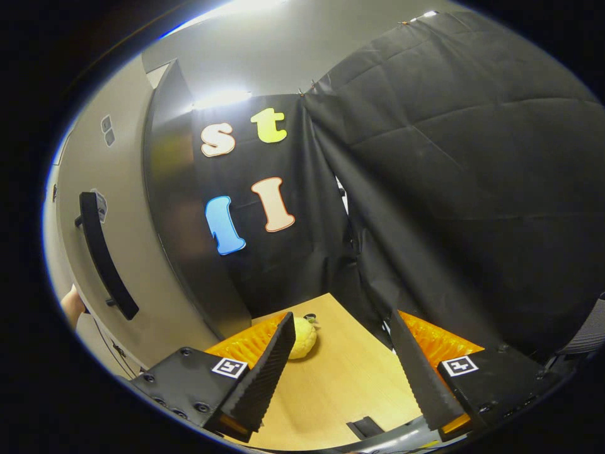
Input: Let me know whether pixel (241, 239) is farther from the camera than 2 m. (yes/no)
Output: no
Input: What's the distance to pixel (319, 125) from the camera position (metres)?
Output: 0.997 m
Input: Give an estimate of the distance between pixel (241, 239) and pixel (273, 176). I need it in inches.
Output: 16.1 in
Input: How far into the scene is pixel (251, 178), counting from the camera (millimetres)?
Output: 1012 mm
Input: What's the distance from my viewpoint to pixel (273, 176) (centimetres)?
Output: 105.2 cm
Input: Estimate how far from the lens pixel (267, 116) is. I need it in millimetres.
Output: 1040 mm
